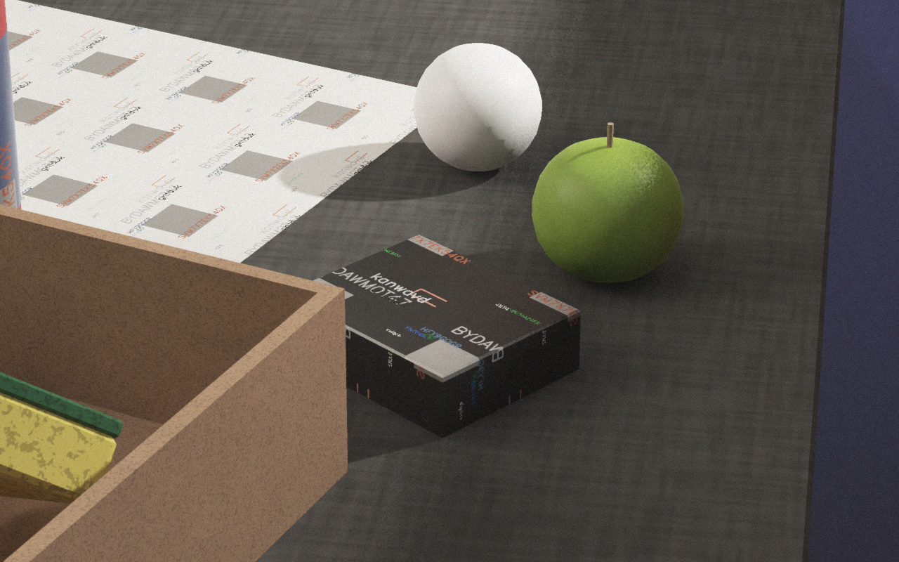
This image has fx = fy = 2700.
Tell me which of the surface at (213,69) and the surface at (2,312) sits nearer to the lens.
surface at (2,312)

please estimate depth for the ball seen at (477,107)
Measure in m. Number only.
1.17

How far back from the lens is the box seen at (449,335)? Measure in m. Number only.
1.01

Is the surface at (30,202) or is the surface at (589,561) the farther one from the camera?
surface at (30,202)

How far apart, point to point, are the box seen at (449,335) and the ball seen at (477,107)? Measure in m. Number only.
0.18

From this vantage point, how far off is the surface at (33,316)? Measure in m. Number only.
1.01

Which is closest to the camera between the surface at (685,114) and the surface at (155,416)?
surface at (155,416)

